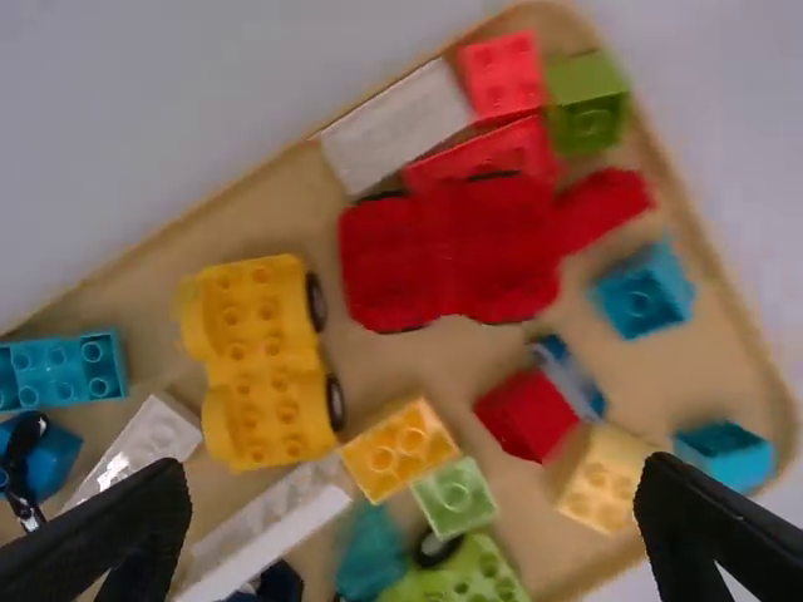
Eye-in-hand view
How far must you still advance to be level with the dark wheel at (433, 552) (metres)?
=> 0.092
Operator question: is the red block at (503, 74) on the right of the gripper?
=> Yes.
what correction lines the end effector up with the dark wheel at (433, 552)? horizontal and vertical
Give it in metres. Use signs: + is right and down.
=> (0.010, 0.143)
What's the forward offset of the red block at (503, 74) from the fingertips along the tool axis (metres)?
=> 0.167
image from the wrist: is it up or down to get on the red block at (503, 74)
=> up
